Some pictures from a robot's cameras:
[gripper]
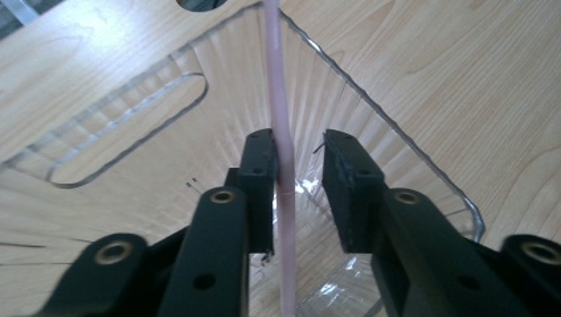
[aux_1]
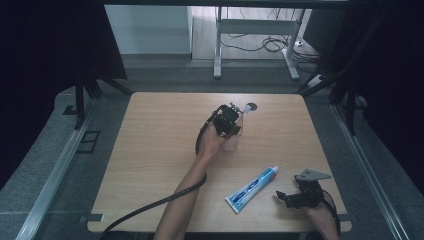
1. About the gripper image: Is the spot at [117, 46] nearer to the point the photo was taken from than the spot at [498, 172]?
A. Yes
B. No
B.
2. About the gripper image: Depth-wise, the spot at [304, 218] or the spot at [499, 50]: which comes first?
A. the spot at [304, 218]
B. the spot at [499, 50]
A.
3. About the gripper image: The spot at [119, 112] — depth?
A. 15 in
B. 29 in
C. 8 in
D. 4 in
C.
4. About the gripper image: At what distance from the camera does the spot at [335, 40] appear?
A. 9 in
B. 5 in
A.
